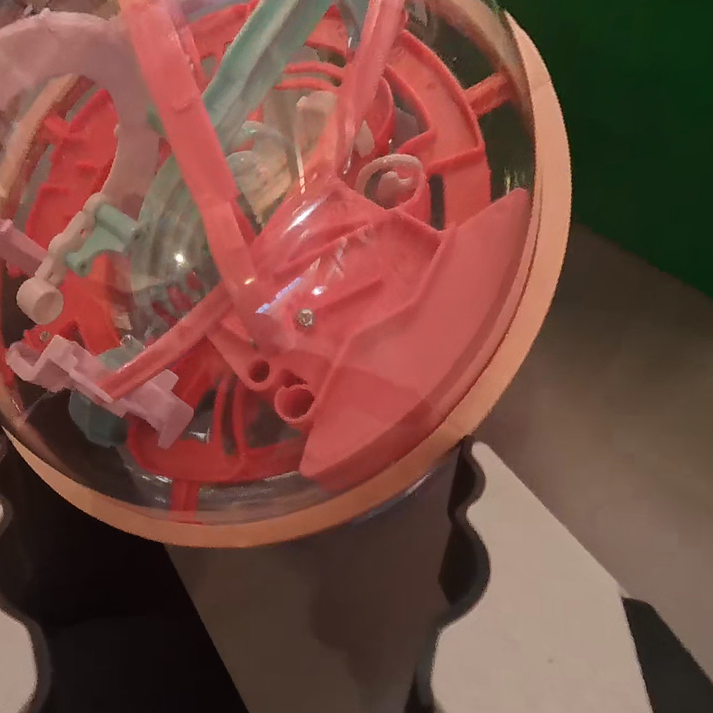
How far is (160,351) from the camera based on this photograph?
4.22 inches

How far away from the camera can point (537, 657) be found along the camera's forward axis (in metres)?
0.076

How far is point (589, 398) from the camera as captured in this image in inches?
8.64

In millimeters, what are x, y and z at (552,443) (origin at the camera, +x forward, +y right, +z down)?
(213, 62, 32)

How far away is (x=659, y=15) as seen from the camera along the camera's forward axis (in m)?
0.169

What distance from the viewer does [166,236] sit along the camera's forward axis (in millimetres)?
109

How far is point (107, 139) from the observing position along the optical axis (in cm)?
11.4

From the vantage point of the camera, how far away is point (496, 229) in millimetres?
124

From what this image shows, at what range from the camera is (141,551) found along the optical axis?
0.233 metres

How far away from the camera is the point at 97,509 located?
0.398 ft
